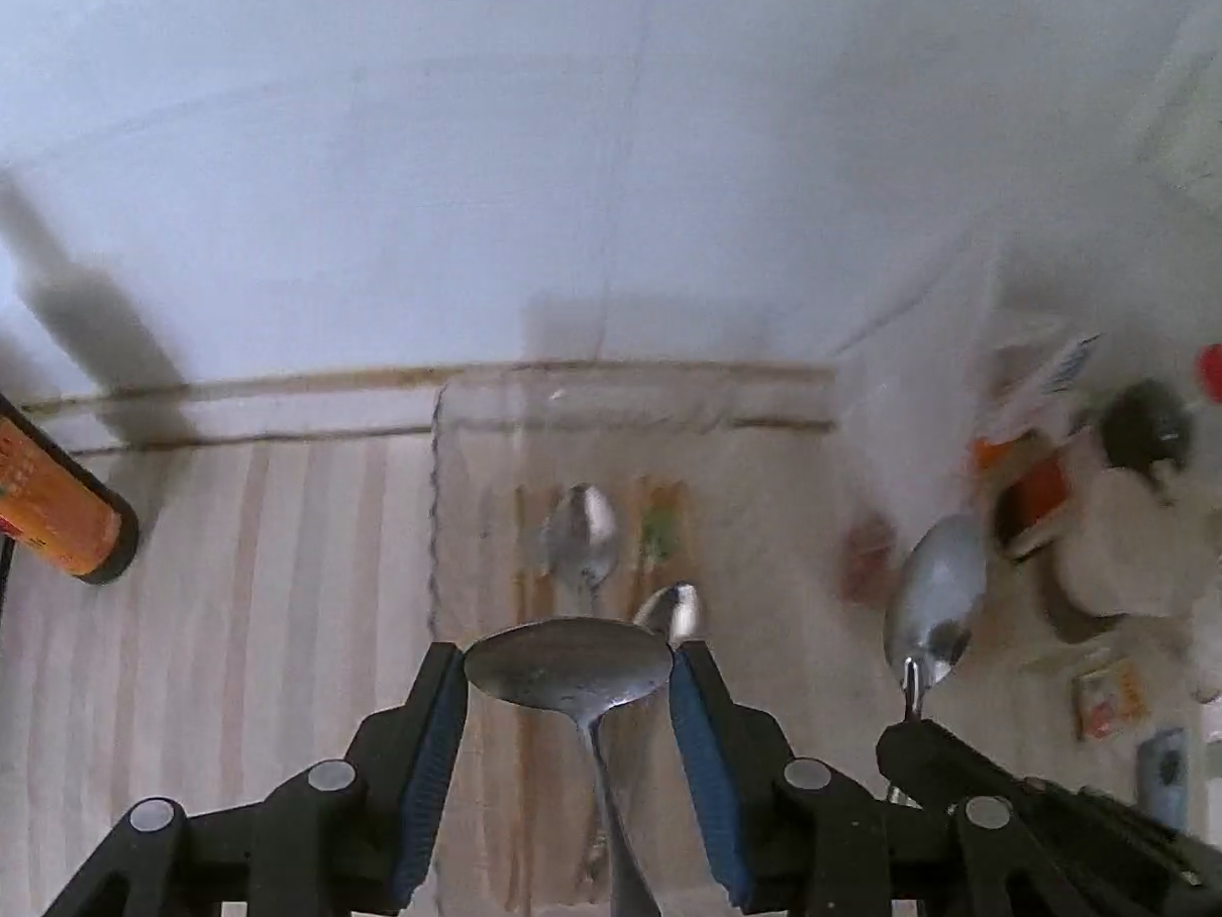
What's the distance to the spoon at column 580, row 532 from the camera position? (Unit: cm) 35.1 cm.
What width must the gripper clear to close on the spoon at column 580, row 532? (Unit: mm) 46 mm.
